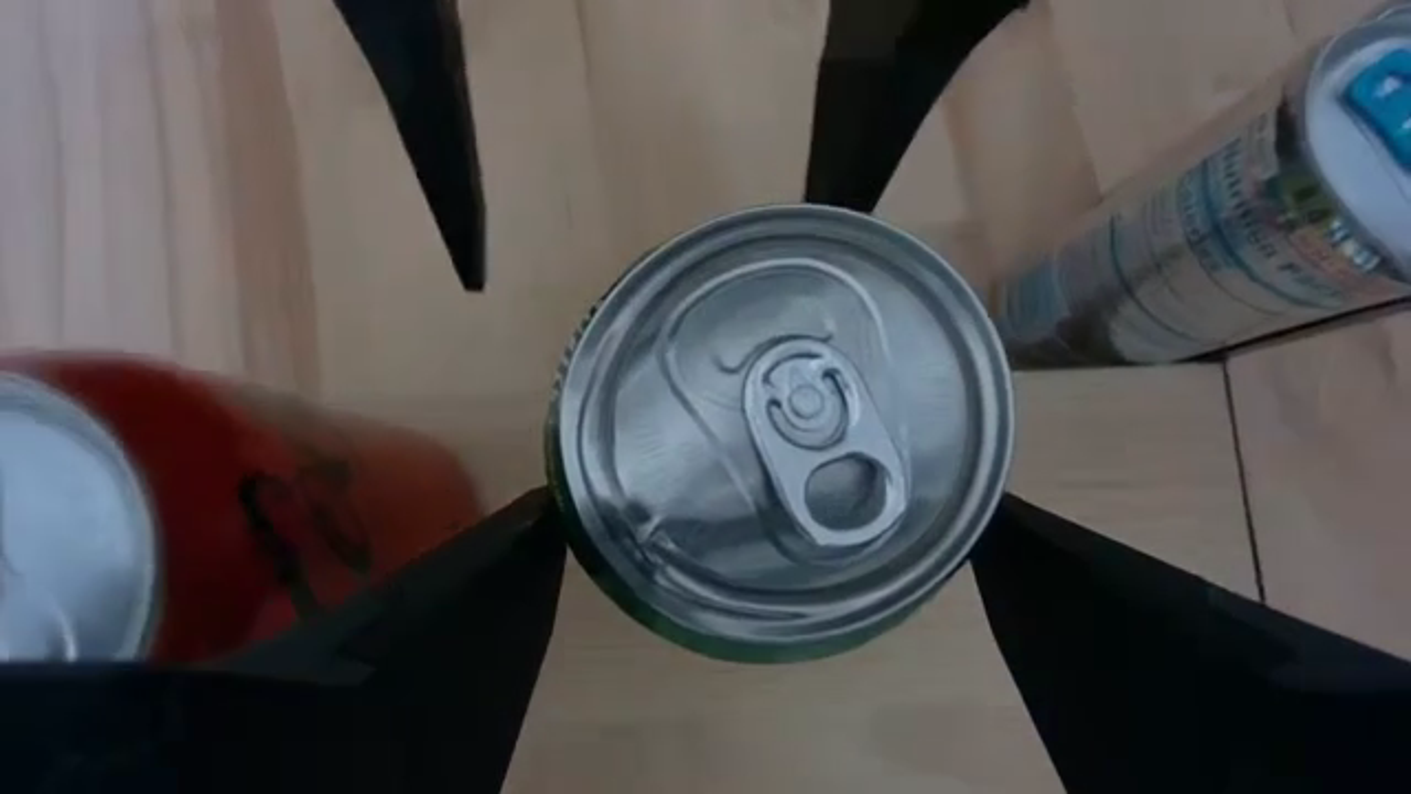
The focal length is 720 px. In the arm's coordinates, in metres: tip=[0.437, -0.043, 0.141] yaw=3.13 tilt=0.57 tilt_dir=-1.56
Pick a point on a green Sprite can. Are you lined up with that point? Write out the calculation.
Green Sprite can: at (781, 415)
Where the gripper would land: (777, 528)
Offset right in the image ≈ -0.001 m
Offset up in the image ≈ 0.013 m
Image right, in the arm's axes = (cos(yaw), sin(yaw)) = (cos(3.13), sin(3.13)) = (-1.000, 0.012)
Image up, in the arm's axes = (-sin(yaw), cos(yaw)) = (-0.012, -1.000)
Move = offset right × image right + offset up × image up = -0.001 × (-1.000, 0.012) + 0.013 × (-0.012, -1.000) = (0.001, -0.013) m
Goal = tip + move = (0.437, -0.043) + (0.001, -0.013) = (0.438, -0.056) m
Length of the move = √(0.001² + (-0.013)²) = 0.013 m
Lined up (within 0.02 m)? 0.013 < 0.02, so yes
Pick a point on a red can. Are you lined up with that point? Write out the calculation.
Red can: at (212, 503)
Where the gripper would land: (777, 528)
Offset right in the image ≈ -0.075 m
Offset up in the image ≈ 0.002 m
Image right, in the arm's axes = (cos(yaw), sin(yaw)) = (cos(3.13), sin(3.13)) = (-1.000, 0.012)
Image up, in the arm's axes = (-sin(yaw), cos(yaw)) = (-0.012, -1.000)
Move = offset right × image right + offset up × image up = -0.075 × (-1.000, 0.012) + 0.002 × (-0.012, -1.000) = (0.075, -0.003) m
Goal = tip + move = (0.437, -0.043) + (0.075, -0.003) = (0.512, -0.046) m
Length of the move = √(0.075² + (-0.003)²) = 0.075 m
Lined up (within 0.02 m)? 0.075 ≥ 0.02, so no
